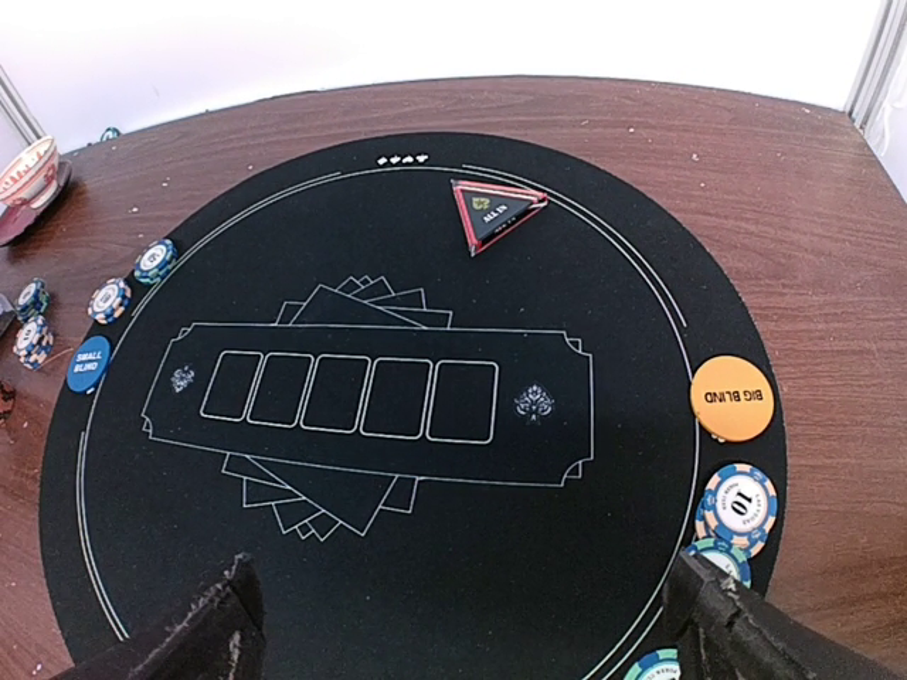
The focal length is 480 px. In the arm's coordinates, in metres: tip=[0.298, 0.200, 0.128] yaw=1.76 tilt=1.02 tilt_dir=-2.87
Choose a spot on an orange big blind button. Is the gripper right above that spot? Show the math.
Orange big blind button: at (731, 398)
Where the gripper would land: (502, 609)
Gap right in the picture ≈ 0.125 m
Gap up in the picture ≈ 0.091 m
Picture right, in the arm's axes = (cos(yaw), sin(yaw)) = (cos(1.76), sin(1.76)) = (-0.188, 0.982)
Picture up, in the arm's axes = (-sin(yaw), cos(yaw)) = (-0.982, -0.188)
Move = gap right × picture right + gap up × picture up = 0.125 × (-0.188, 0.982) + 0.091 × (-0.982, -0.188) = (-0.113, 0.106) m
Goal = tip + move = (0.298, 0.200) + (-0.113, 0.106) = (0.185, 0.306) m
Distance to move = √((-0.113)² + 0.106²) = 0.155 m
Lined up (within 0.02 m)? 0.155 ≥ 0.02, so no
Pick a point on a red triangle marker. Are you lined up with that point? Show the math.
Red triangle marker: at (496, 213)
Where the gripper would land: (502, 609)
Gap right in the picture ≈ 0.008 m
Gap up in the picture ≈ 0.236 m
Picture right, in the arm's axes = (cos(yaw), sin(yaw)) = (cos(1.76), sin(1.76)) = (-0.188, 0.982)
Picture up, in the arm's axes = (-sin(yaw), cos(yaw)) = (-0.982, -0.188)
Move = gap right × picture right + gap up × picture up = 0.008 × (-0.188, 0.982) + 0.236 × (-0.982, -0.188) = (-0.233, -0.037) m
Goal = tip + move = (0.298, 0.200) + (-0.233, -0.037) = (0.065, 0.163) m
Distance to move = √((-0.233)² + (-0.037)²) = 0.236 m
Lined up (within 0.02 m)? 0.236 ≥ 0.02, so no
